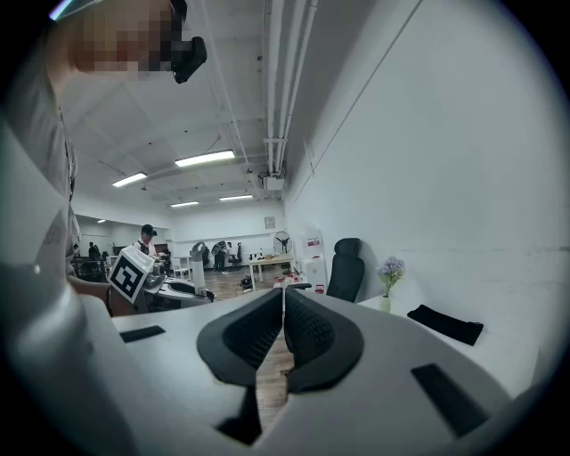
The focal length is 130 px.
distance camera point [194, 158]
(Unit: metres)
2.11 m
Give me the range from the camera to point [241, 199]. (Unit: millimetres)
5166 mm
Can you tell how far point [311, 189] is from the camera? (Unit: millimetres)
2152 mm
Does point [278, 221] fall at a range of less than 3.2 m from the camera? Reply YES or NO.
NO
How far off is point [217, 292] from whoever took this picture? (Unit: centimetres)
311 cm
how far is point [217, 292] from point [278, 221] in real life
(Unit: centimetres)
321 cm
